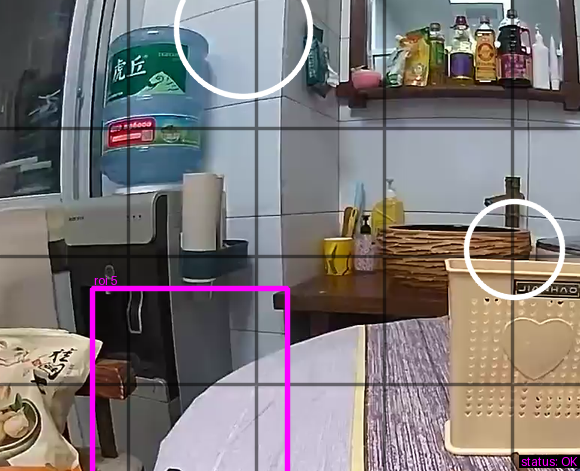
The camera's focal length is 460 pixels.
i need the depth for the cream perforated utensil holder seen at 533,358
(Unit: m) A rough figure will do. 0.3 m.
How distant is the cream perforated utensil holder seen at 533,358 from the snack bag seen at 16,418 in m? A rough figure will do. 0.5 m.
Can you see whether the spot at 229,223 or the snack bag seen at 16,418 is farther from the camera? The spot at 229,223.
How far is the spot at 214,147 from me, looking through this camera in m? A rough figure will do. 1.2 m.
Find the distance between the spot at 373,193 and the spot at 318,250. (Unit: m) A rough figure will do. 0.3 m.
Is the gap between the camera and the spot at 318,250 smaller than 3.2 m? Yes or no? Yes.
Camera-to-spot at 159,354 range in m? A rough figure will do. 1.0 m.
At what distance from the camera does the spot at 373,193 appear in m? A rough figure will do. 1.4 m.
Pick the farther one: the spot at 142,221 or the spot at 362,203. The spot at 362,203.
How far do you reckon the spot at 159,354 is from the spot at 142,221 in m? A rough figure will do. 0.3 m.
